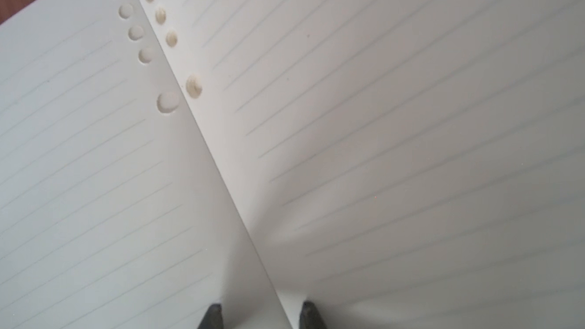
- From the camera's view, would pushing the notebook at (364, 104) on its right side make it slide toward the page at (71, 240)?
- yes
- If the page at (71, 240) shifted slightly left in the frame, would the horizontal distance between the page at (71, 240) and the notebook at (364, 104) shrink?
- no
